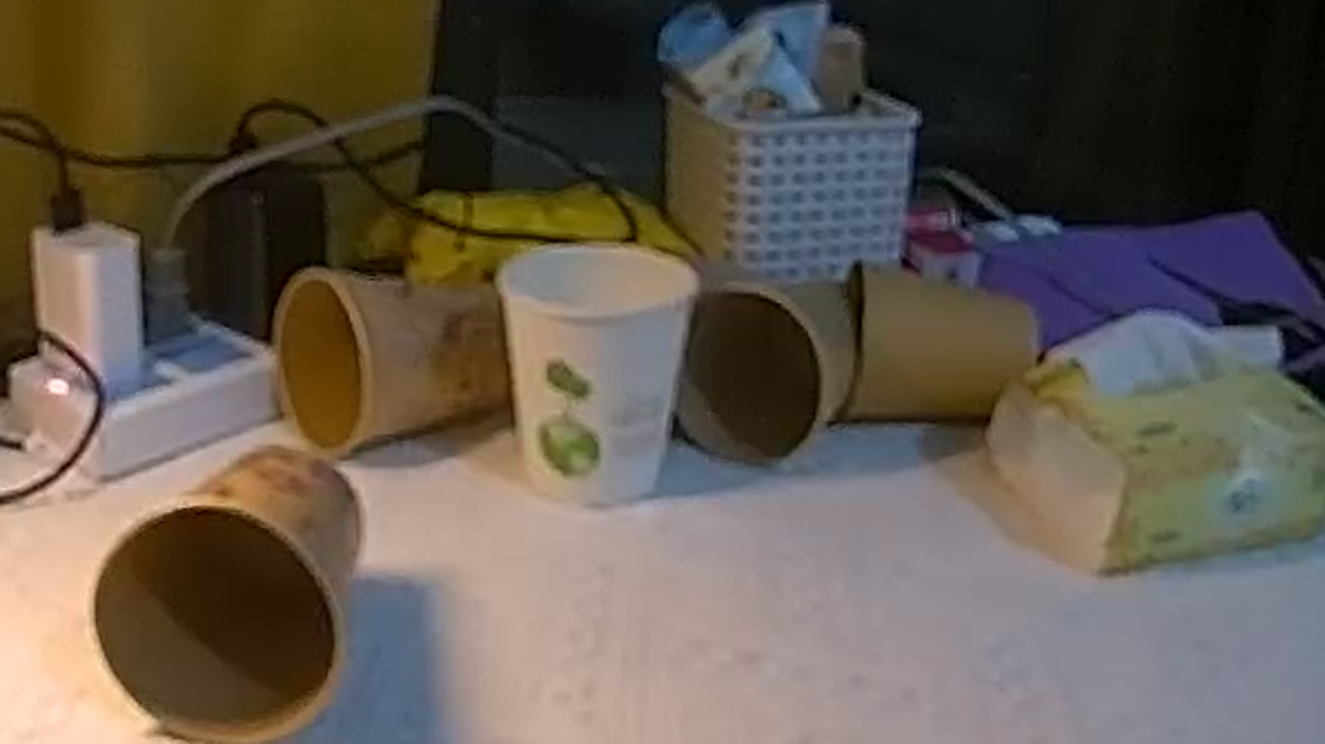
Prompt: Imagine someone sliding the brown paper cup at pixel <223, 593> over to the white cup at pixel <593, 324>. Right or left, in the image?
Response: Right

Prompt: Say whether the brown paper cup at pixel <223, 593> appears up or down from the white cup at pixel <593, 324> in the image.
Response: Down

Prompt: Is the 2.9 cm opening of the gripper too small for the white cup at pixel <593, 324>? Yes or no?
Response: Yes

